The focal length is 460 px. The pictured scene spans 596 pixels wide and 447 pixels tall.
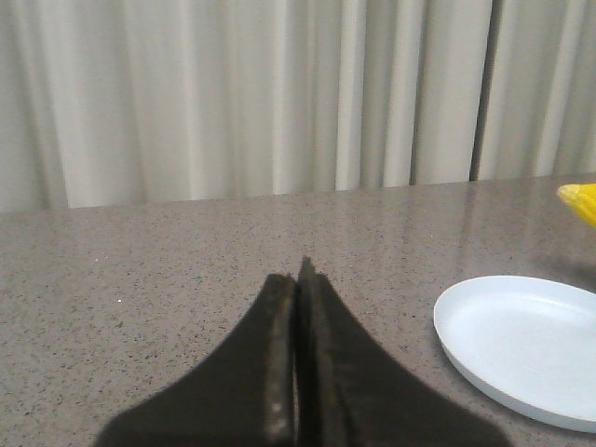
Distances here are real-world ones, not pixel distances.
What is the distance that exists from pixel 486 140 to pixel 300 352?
789 mm

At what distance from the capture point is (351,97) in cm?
71.4

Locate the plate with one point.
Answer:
[521, 345]

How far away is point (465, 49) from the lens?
730mm

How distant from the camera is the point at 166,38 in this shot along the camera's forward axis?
0.649 meters

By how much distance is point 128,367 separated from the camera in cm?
36.9

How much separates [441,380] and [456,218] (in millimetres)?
342

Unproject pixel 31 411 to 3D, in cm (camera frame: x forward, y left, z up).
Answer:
(32.6, 19.0, -14.8)

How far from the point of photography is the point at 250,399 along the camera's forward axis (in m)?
0.063

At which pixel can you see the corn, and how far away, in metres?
[583,200], 0.436 metres

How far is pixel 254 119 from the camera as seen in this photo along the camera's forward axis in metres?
0.720

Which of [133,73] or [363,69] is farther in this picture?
[363,69]

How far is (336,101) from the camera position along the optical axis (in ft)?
2.392

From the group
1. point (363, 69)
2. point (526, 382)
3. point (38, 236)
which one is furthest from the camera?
point (363, 69)

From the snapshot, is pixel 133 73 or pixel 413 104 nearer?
pixel 133 73

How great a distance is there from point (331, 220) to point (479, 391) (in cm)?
34.1

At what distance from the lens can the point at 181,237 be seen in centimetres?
60.0

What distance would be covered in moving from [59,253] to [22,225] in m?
0.124

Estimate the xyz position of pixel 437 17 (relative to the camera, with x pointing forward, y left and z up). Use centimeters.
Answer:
(71.8, -21.6, 28.9)
